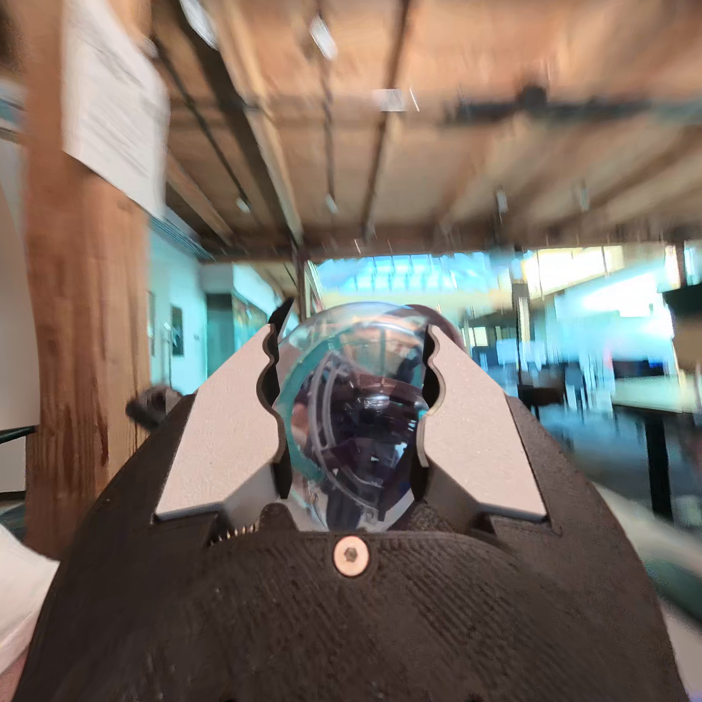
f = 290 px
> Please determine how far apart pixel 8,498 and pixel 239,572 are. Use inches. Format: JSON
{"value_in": 151.8}
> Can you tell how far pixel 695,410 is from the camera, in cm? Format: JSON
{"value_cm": 129.5}
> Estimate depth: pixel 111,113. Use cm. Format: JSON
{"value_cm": 71.2}
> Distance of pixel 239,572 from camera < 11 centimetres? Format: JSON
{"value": true}
